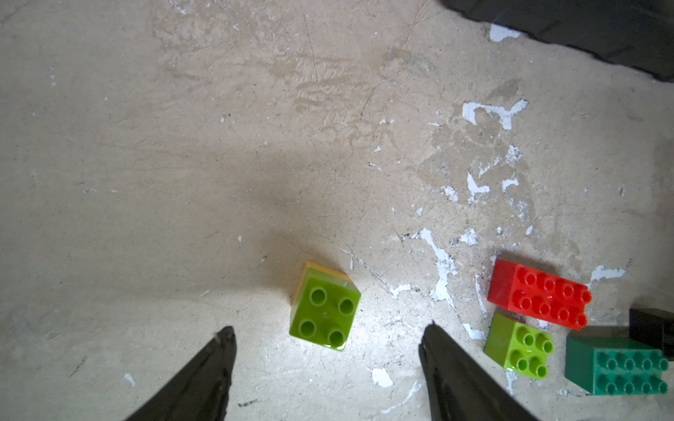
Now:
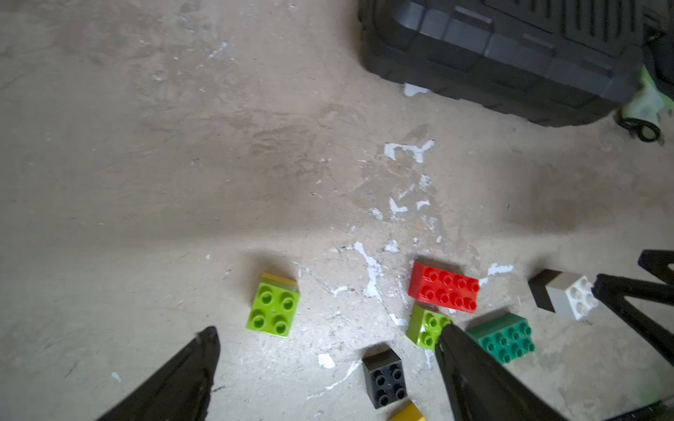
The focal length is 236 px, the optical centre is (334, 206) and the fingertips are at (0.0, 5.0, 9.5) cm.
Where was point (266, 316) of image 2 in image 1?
[316, 320]
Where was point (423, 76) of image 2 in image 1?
[518, 13]
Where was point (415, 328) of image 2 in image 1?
[502, 345]
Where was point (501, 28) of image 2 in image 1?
out of view
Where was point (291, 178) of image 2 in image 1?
[343, 143]
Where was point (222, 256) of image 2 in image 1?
[256, 238]
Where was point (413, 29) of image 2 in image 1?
out of view
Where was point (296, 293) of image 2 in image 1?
[356, 292]
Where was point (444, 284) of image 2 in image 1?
[544, 289]
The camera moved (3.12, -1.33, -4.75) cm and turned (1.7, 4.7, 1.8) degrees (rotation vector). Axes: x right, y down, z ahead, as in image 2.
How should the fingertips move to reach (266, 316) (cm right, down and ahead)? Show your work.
Same point in image 1: (316, 320)
Lens distortion: small
Without the rotation = (316, 320) rotated by (-1.7, -4.7, -1.8) degrees = (300, 331)
Shift in x = 300 - 266 = 34 px
Pixels from centre = 300 - 334 = -34 px
Depth = (focal length * move right - pixels from centre * move ahead) / shift = (236 * 3.12 - (-34) * (-4.75)) / 34 = (736.32 - 161.5) / 34 = 574.82 / 34 = 16.9 cm
Right of the camera ≈ -4.9 cm
Down from the camera ≈ 7.4 cm
Offset = (right, down, depth) - fingertips = (-4.9, 7.4, 16.9) - (0.0, 5.0, 9.5) = (-4.9, 2.4, 7.4) cm
Is that point where the fingertips would close? no
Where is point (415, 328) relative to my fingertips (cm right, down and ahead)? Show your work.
Same point in image 1: (502, 345)
Lens distortion: small
Without the rotation = (502, 345) rotated by (-1.7, -4.7, -1.8) degrees = (481, 342)
Shift in x = 481 - 415 = 66 px
Pixels from centre = 481 - 334 = 147 px
Depth = (focal length * move right - pixels from centre * move ahead) / shift = (236 * 3.12 - 147 * (-4.75)) / 66 = (736.32 - (-698.25)) / 66 = 1434.57 / 66 = 21.7 cm
Right of the camera ≈ 7.5 cm
Down from the camera ≈ 10.5 cm
Offset = (right, down, depth) - fingertips = (7.5, 10.5, 21.7) - (0.0, 5.0, 9.5) = (7.5, 5.5, 12.2) cm
Is that point where the fingertips would close? no
